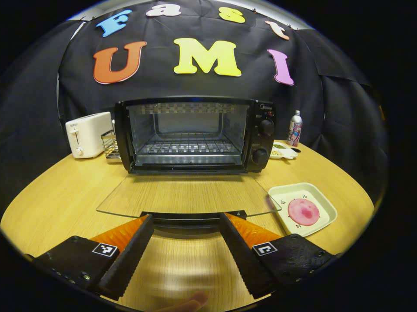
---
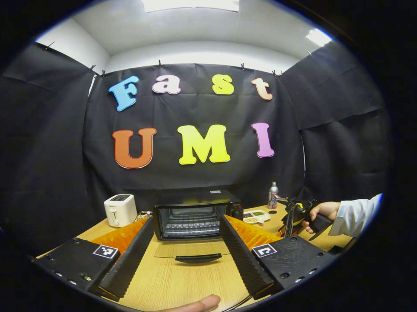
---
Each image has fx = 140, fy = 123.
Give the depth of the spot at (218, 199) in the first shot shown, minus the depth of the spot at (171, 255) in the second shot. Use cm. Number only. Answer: -9.2
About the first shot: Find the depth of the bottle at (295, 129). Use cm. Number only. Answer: 49.8
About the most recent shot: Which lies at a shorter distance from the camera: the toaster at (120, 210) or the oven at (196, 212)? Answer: toaster
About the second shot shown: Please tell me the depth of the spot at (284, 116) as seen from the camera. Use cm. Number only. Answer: 94.2
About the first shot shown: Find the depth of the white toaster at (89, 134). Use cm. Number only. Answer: 30.3
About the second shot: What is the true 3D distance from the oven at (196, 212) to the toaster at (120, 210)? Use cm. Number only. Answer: 35.1
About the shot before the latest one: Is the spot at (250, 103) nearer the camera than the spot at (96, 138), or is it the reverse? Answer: spot at (250, 103)
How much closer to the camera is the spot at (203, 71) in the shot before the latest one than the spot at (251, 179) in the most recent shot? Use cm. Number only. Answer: 34.9
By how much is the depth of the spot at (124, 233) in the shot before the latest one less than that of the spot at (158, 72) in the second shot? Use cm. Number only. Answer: 80.4
